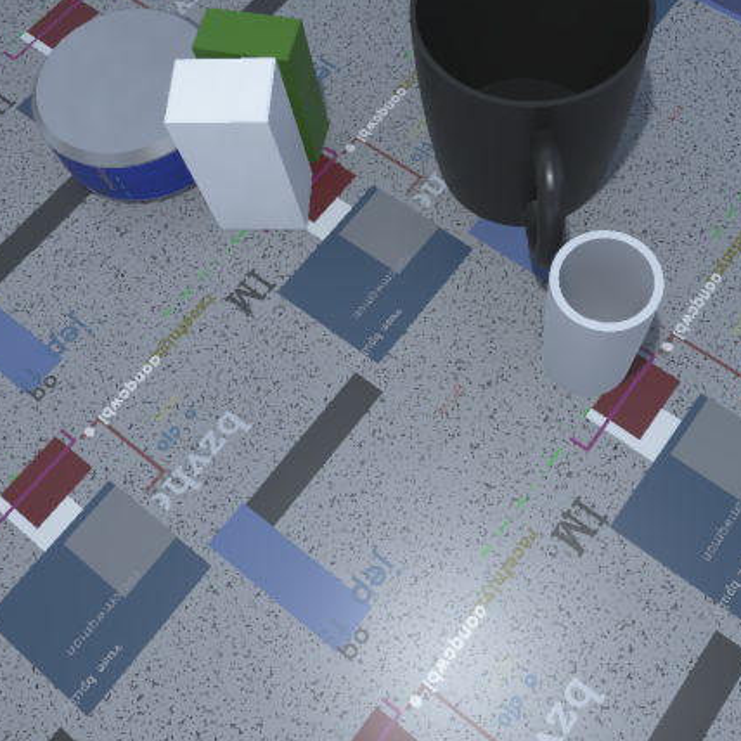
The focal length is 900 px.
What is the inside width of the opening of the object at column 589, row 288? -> 3.2 cm
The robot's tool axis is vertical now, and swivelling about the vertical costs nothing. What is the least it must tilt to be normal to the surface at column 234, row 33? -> 0 deg
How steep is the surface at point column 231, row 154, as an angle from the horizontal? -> 90 deg
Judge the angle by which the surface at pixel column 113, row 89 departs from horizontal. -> 0 deg
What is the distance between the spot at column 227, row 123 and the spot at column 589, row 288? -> 14.7 cm
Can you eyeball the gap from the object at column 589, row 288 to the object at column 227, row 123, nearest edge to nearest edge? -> 11.3 cm
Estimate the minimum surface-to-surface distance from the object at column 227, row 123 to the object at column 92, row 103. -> 0.5 cm
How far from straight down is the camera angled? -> 22 deg
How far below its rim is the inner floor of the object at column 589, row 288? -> 6.5 cm
